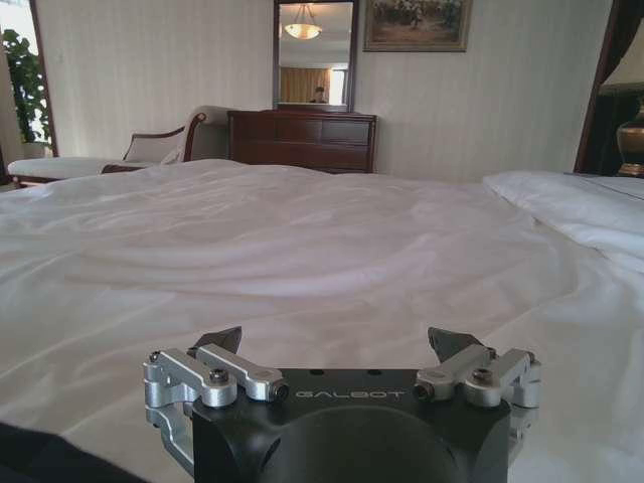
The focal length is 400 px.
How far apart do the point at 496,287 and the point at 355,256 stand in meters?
0.183

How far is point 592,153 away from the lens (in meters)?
2.956

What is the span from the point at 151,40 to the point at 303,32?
1.425 meters

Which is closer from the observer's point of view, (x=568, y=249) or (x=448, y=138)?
(x=568, y=249)

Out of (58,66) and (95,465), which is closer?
(95,465)

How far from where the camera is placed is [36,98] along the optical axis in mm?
4156

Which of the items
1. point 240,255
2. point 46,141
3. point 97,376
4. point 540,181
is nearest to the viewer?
point 97,376

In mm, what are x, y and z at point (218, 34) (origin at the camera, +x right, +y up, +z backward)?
(-865, 1827, -3415)

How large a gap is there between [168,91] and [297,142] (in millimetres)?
1502

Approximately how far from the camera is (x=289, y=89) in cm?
340.2

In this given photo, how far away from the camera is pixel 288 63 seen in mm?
3345

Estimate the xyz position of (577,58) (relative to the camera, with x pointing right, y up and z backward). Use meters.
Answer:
(1.931, 1.384, -2.920)

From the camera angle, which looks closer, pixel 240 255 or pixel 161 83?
pixel 240 255

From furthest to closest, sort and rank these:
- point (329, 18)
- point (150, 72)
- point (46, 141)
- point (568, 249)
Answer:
point (46, 141) > point (150, 72) > point (329, 18) > point (568, 249)

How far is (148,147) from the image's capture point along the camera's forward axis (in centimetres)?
370.1

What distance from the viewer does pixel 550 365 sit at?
279 mm

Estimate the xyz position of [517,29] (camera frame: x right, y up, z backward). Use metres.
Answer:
(1.506, 1.620, -2.953)

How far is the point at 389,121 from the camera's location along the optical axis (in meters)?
3.327

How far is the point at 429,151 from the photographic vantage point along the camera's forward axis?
3.325 m

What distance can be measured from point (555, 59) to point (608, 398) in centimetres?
347.4

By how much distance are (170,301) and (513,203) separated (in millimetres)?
989

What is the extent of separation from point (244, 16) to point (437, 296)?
359.3 centimetres

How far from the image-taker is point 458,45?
3.061 meters
